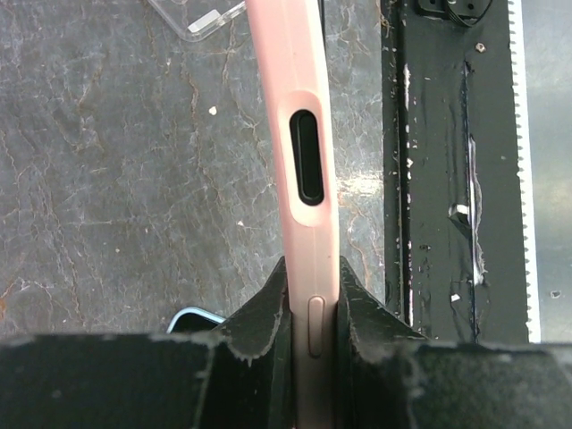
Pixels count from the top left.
camera to the pink case seen at (298, 134) distance pls
(in m)
Answer:
0.073
camera to the spot at pixel (363, 71) distance pls
(in m)
Answer:
0.351
Need depth of the spot at pixel (526, 111) from the camera. (in m)
Answer:
0.359
How distant is the spot at pixel (526, 111) from the pink case seen at (298, 134) in m?
Answer:
0.381
What is the depth value of the spot at pixel (56, 88) in m?
Answer:
0.324
How far is the spot at pixel (397, 295) from me, looking through this camera in m?
Answer:
0.330
What depth does the camera see the spot at pixel (79, 70) at in m?
Answer:
0.327
